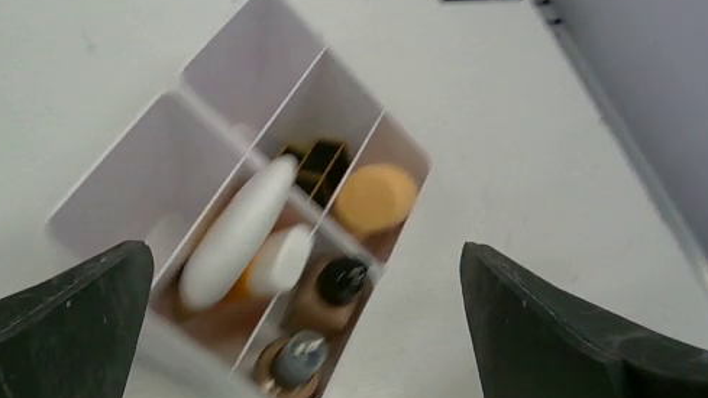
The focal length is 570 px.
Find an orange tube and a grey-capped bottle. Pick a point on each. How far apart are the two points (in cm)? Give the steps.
Orange tube: pixel (277, 262), depth ≈ 27.0 cm
Grey-capped bottle: pixel (294, 358), depth ≈ 26.7 cm
Difference in the image plane ≈ 4.5 cm
Depth difference = 27.0 − 26.7 = 0.3 cm
Total distance = √(difference in the image plane² + depth difference²) = √(4.5² + 0.3²) = 4.5 cm
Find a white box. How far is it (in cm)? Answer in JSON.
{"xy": [251, 60], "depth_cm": 34.3}
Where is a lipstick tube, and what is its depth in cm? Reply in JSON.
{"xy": [323, 161], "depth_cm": 39.1}
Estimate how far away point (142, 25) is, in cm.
46.1
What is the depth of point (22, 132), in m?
0.39
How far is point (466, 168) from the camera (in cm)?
47.3
